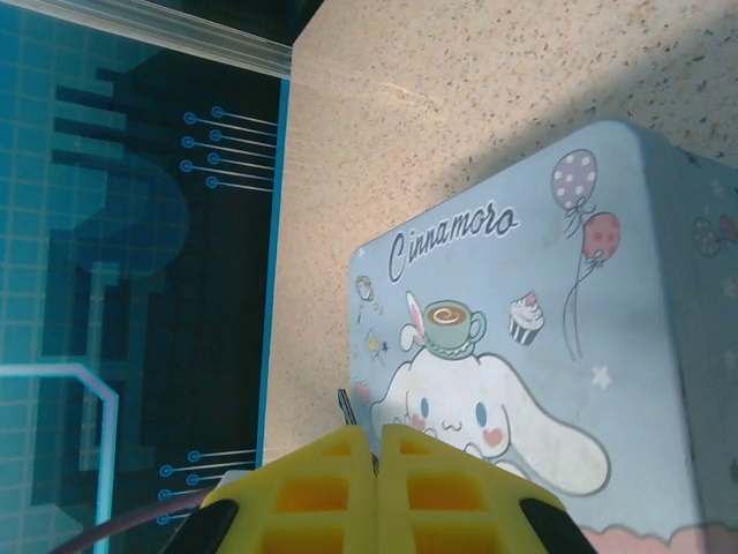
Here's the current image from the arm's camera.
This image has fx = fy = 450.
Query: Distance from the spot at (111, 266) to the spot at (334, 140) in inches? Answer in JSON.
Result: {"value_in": 15.3}
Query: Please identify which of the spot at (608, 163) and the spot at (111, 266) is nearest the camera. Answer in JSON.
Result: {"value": "spot at (608, 163)"}
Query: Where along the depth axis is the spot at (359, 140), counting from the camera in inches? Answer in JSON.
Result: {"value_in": 17.4}
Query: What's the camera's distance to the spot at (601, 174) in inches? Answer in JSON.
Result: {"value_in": 4.8}
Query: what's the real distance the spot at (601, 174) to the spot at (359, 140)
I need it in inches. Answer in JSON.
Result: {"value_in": 13.6}
